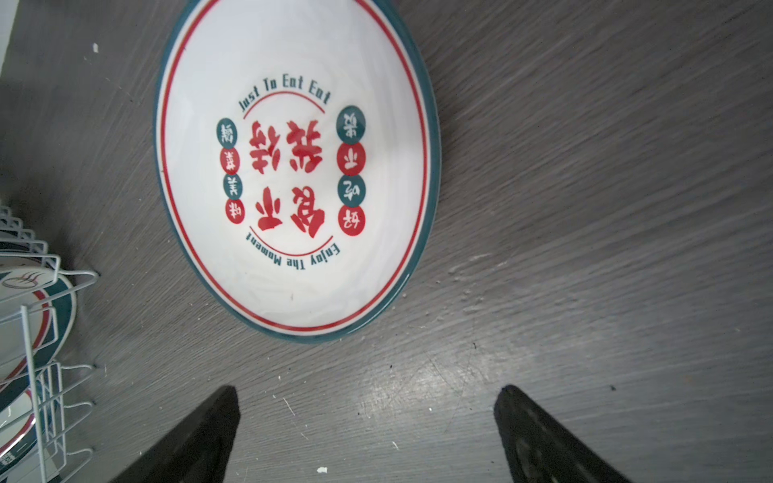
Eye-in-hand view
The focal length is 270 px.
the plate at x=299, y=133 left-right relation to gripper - left
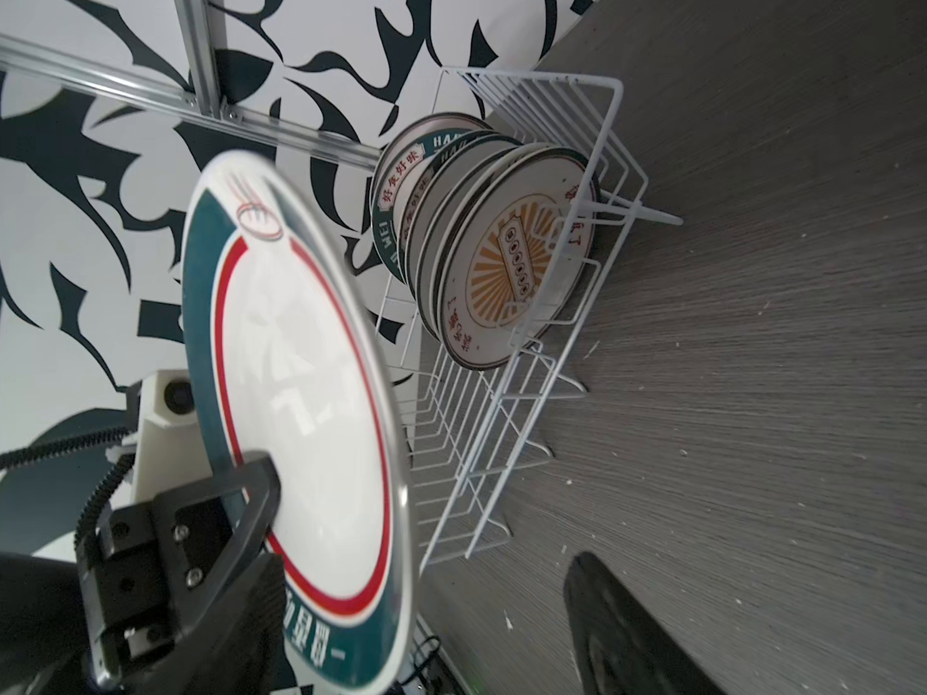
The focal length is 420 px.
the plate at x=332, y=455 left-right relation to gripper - left
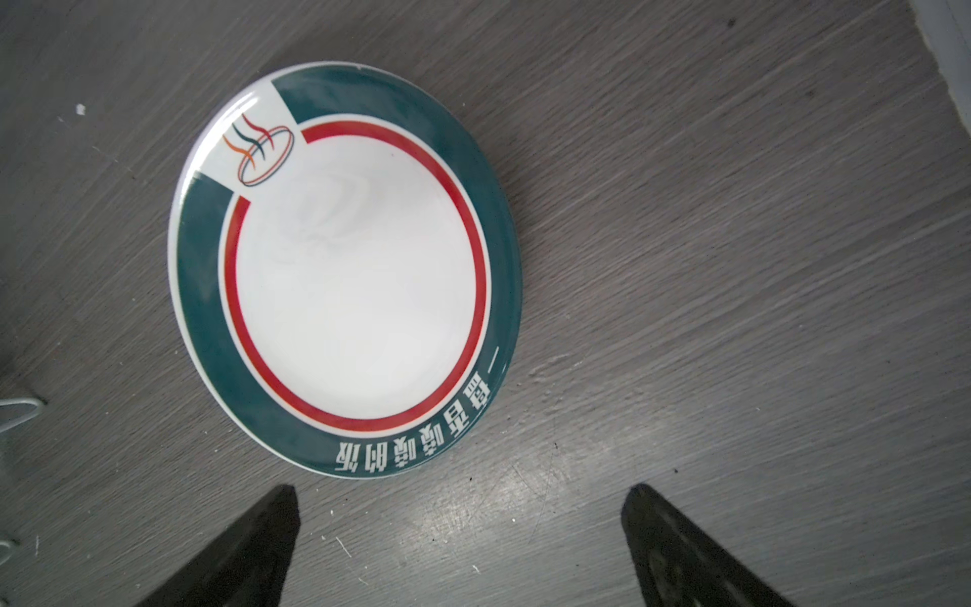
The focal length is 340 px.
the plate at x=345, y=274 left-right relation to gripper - left
